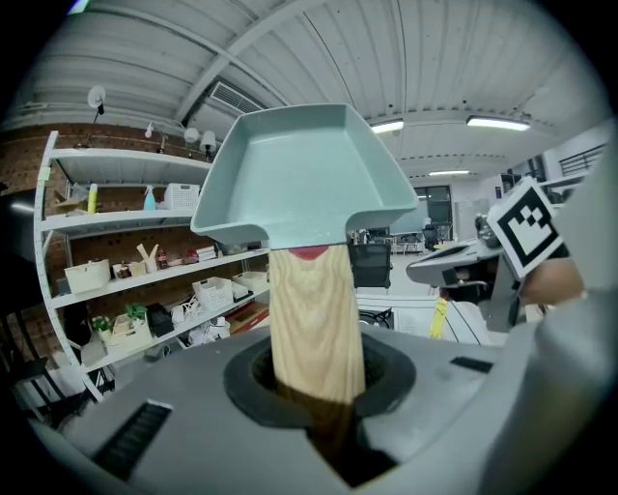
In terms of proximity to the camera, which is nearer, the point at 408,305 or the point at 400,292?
the point at 408,305

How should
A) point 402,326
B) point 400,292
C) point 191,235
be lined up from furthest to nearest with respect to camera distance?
point 400,292, point 191,235, point 402,326

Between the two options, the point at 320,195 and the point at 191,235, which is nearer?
the point at 320,195

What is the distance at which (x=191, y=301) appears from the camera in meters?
1.050

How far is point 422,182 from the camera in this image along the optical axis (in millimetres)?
4215

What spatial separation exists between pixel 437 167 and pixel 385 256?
3.685 metres

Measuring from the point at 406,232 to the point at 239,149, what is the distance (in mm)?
6230

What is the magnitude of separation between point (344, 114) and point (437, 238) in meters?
5.290

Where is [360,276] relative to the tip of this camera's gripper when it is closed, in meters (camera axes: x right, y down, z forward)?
(0.650, 0.345, 1.736)

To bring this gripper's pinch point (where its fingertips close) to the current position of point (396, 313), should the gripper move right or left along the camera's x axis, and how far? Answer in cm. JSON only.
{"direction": "right", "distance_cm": 30.3}

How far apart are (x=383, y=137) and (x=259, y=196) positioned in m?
3.359

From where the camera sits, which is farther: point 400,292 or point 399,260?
point 399,260

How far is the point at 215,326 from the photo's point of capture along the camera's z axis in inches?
40.31

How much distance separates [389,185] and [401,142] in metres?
3.592

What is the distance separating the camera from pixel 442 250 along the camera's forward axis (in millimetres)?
172

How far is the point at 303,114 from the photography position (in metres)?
0.143

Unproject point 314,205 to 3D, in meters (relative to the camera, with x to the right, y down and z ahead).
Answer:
(0.003, -0.035, 0.120)

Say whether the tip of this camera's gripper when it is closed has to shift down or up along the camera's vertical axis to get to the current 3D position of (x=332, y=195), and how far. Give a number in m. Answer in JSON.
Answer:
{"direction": "up", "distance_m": 0.098}

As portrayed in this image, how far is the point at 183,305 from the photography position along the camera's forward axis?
959 millimetres

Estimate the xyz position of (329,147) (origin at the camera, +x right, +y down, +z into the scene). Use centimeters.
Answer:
(2.1, -10.9, 14.1)

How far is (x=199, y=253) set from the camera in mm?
1044

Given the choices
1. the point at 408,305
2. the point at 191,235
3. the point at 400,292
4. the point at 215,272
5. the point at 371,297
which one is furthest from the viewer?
the point at 400,292

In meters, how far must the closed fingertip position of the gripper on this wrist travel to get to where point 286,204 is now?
0.095

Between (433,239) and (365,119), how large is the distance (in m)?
3.847

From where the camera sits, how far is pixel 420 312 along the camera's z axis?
53.5cm

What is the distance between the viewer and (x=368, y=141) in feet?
0.398

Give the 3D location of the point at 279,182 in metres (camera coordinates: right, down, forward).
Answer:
(-0.029, -0.061, 0.129)
